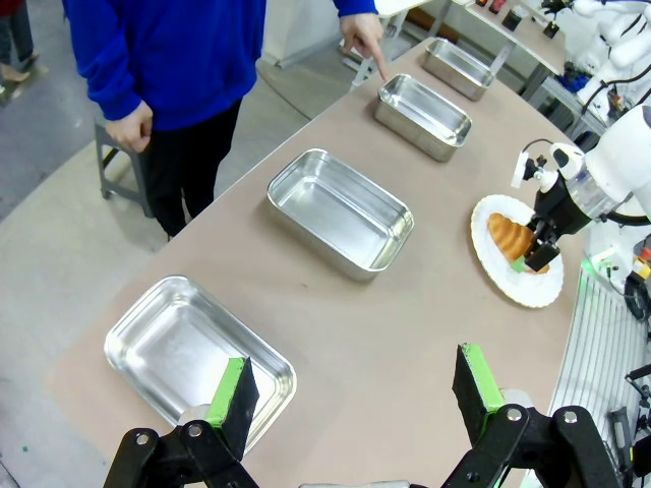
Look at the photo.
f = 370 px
Q1. Give me the depth of point (552,350). In centimeters, please. Answer in a sentence.
A1. From where the picture was taken, point (552,350) is about 54 cm away.

Q2. How far away does point (56,400) sit from the point where this was shot (centimeters)? Answer in a sentence.
A2. The camera depth at point (56,400) is 32 cm.

Q3. Give me the range from the camera to point (594,292). In centimeters, please. Answer in a sentence.
A3. Point (594,292) has a depth from the camera of 84 cm.

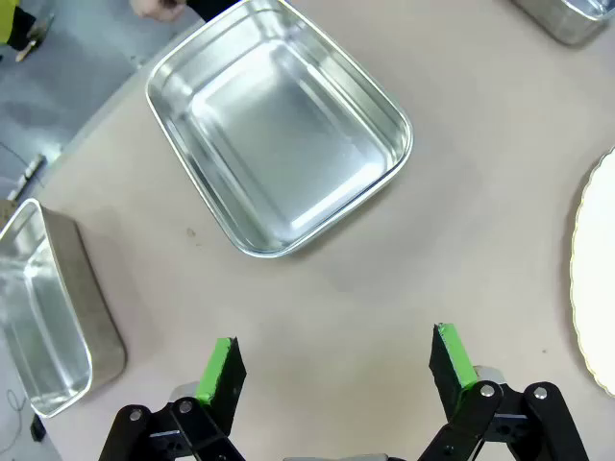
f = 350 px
Q4. Give me the depth of point (559,91). In centimeters, please. Answer in a sentence.
A4. From where the picture was taken, point (559,91) is about 22 cm away.

Q5. How far away does point (259,442) sit from the point where this was shot (centimeters)? Answer in a sentence.
A5. The camera depth at point (259,442) is 24 cm.

Q6. Give me the range from the camera to point (118,425). In centimeters, please. Answer in a sentence.
A6. Point (118,425) has a depth from the camera of 8 cm.

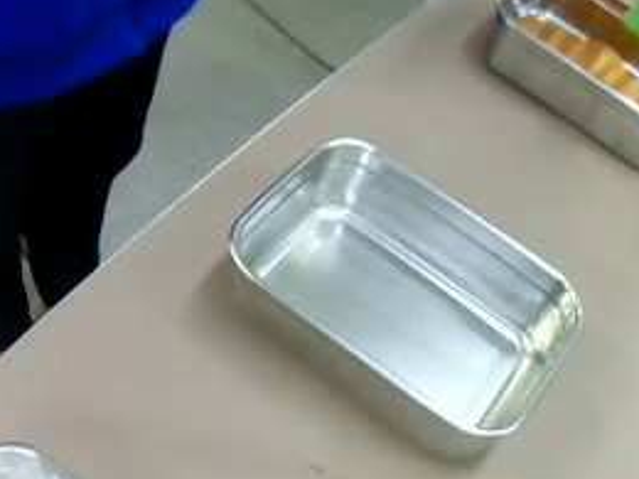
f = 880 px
Q7. Give me the depth of point (401,303). In centimeters, please. Answer in a sentence.
A7. From where the picture was taken, point (401,303) is about 54 cm away.

Q8. How far away does point (436,210) sit from the point where this was shot (centimeters)? Answer in a sentence.
A8. The camera depth at point (436,210) is 53 cm.

Q9. Give me the range from the camera to point (632,475). In centimeters, please. Answer in a sentence.
A9. Point (632,475) has a depth from the camera of 50 cm.

